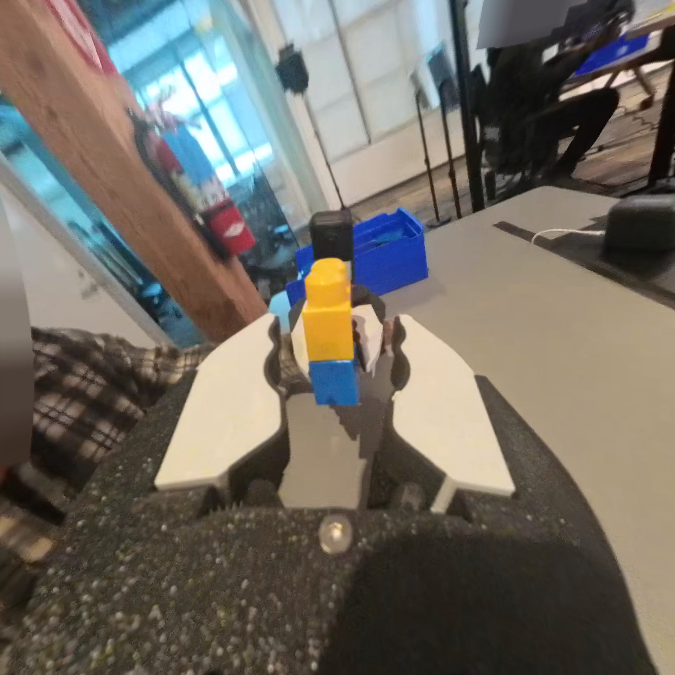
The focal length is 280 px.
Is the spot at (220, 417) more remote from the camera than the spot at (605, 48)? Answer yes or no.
No
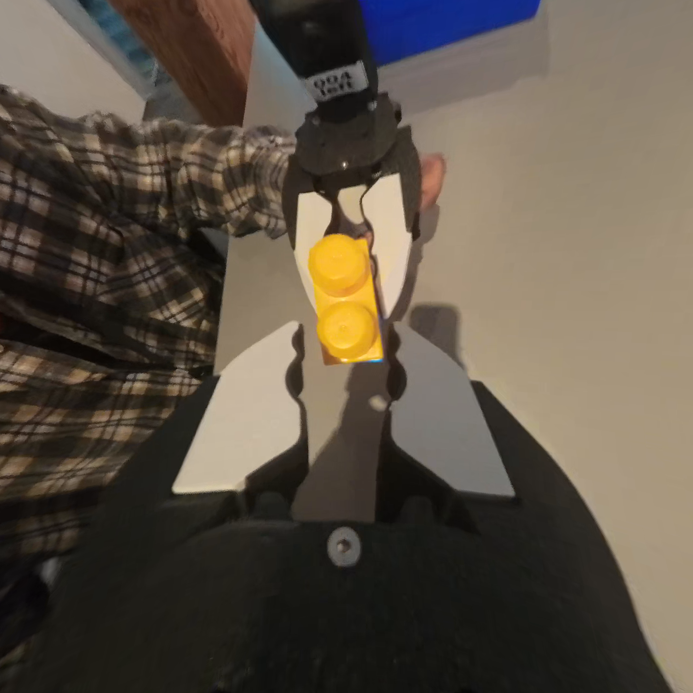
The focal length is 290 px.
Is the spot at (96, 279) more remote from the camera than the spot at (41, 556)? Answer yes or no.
Yes
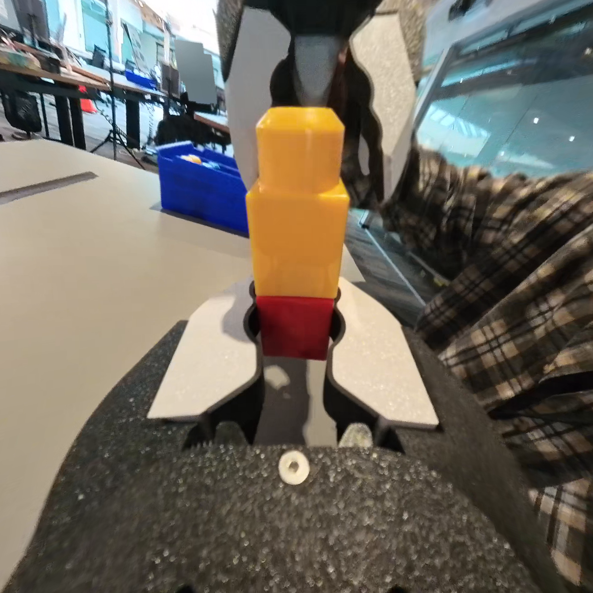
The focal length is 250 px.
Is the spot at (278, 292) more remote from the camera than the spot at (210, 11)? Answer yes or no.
No
